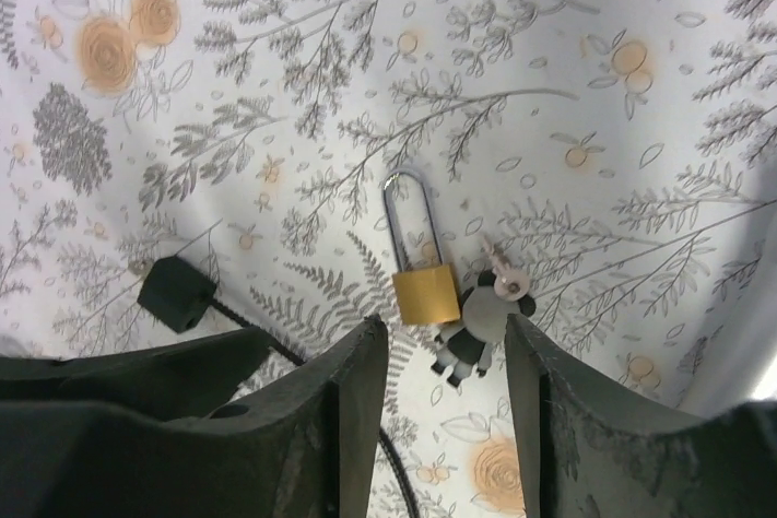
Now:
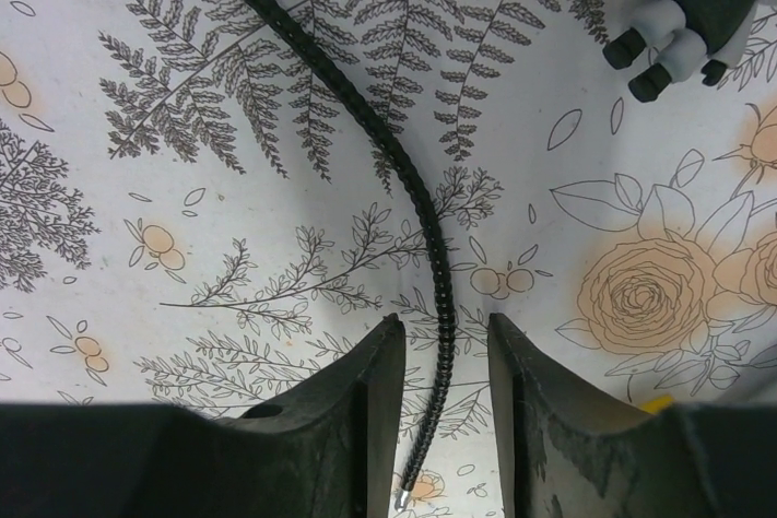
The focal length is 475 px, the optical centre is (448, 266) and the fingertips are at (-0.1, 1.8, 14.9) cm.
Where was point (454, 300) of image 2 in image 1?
[411, 486]
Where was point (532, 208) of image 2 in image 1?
[435, 434]
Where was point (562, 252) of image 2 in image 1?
[458, 455]
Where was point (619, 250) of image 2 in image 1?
[486, 452]
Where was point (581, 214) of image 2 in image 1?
[460, 435]
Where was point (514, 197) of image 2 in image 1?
[424, 429]
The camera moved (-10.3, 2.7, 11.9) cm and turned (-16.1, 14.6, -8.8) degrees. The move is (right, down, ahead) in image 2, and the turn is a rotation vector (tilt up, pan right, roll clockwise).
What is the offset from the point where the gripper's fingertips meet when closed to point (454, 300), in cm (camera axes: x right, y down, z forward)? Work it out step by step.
Same point in image 1: (411, 486)
Lens distortion: small
Without the rotation = (411, 486) rotated by (16.1, -14.6, 8.8) degrees = (269, 330)
Disparity in x = 269 - 454 = -185 px
Pixels from centre = 269 - 448 = -179 px
Depth = (focal length × move right - pixels from centre × move ahead) / disparity = (475 × (-10.3) - (-179) × 11.9) / (-185) = (-4892.5 - (-2130.1)) / (-185) = -2762.4 / (-185) = 14.9 cm
Right of the camera = (x - centre x) × depth / focal length = (454 - 448) × 14.9 / 475 = 0.2 cm
Down from the camera = (y - centre y) × depth / focal length = (300 - 266) × 14.9 / 475 = 1.1 cm
Offset = (right, down, depth) - fingertips = (0.2, 1.1, 14.9) - (-0.1, 1.8, 14.9) = (0.3, -0.7, 0.0) cm
Between the fingers? maybe
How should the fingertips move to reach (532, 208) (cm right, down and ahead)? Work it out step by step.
Same point in image 1: (435, 434)
Lens distortion: small
Without the rotation = (435, 434) rotated by (16.1, -14.6, 8.8) degrees = (299, 285)
Disparity in x = 299 - 532 = -233 px
Pixels from centre = 299 - 448 = -149 px
Depth = (focal length × move right - pixels from centre × move ahead) / disparity = (475 × (-10.3) - (-149) × 11.9) / (-233) = (-4892.5 - (-1773.1)) / (-233) = -3119.4 / (-233) = 13.4 cm
Right of the camera = (x - centre x) × depth / focal length = (532 - 448) × 13.4 / 475 = 2.4 cm
Down from the camera = (y - centre y) × depth / focal length = (208 - 266) × 13.4 / 475 = -1.6 cm
Offset = (right, down, depth) - fingertips = (2.4, -1.6, 13.4) - (-0.1, 1.8, 14.9) = (2.5, -3.4, -1.5) cm
Between the fingers? no
